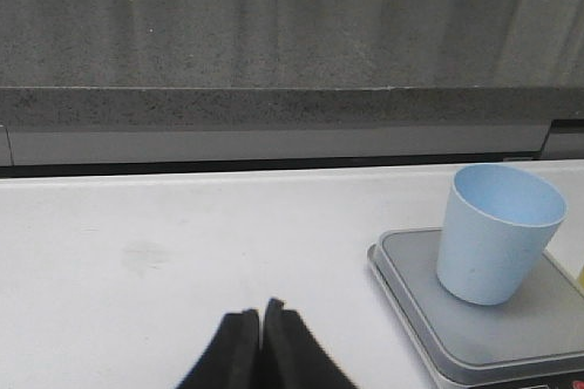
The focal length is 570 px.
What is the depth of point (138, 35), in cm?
64.1
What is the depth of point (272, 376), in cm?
10.0
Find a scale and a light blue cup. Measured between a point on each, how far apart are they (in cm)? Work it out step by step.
Scale: at (541, 335), depth ≈ 39.8 cm
Light blue cup: at (497, 248), depth ≈ 37.7 cm
Gap across the image ≈ 7.2 cm
Depth gap = 39.8 - 37.7 = 2.1 cm
Distance = √(gap across the image² + depth gap²) = √(7.2² + 2.1²) = 7.5 cm
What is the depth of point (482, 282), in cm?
40.0
